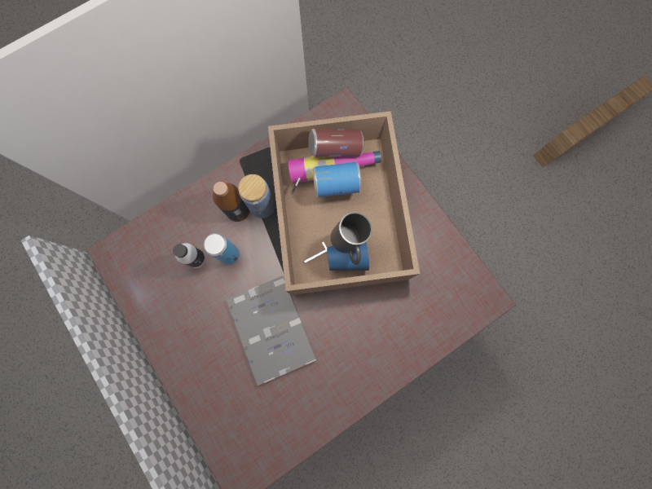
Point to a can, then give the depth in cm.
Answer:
(337,179), 89.9 cm

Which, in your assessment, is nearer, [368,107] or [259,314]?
[259,314]

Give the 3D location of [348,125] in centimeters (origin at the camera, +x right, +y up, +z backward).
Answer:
(5.6, 29.4, -95.6)

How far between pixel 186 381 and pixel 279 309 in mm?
280

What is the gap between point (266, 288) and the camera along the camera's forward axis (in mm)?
960

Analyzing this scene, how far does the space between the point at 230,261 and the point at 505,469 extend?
1.519 meters

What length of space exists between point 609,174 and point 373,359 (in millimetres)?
1716

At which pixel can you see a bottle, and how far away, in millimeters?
[189,255], 893 millimeters

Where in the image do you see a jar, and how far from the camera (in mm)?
[257,196], 867 mm

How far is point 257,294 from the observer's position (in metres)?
0.957

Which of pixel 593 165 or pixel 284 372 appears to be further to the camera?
pixel 593 165

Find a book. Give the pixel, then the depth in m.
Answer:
(270, 330), 0.939 m

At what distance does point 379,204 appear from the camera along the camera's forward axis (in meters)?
1.011

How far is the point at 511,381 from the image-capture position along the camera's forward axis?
5.604 ft

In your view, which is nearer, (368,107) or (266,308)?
(266,308)

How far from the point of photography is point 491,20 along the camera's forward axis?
2078 millimetres

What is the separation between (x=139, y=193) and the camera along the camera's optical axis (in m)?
1.396

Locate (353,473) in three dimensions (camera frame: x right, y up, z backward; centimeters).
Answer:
(11.6, -97.2, -163.9)

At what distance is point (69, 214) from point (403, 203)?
1.738 m

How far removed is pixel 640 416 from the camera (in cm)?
167.5

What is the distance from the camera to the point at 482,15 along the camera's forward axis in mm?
2084
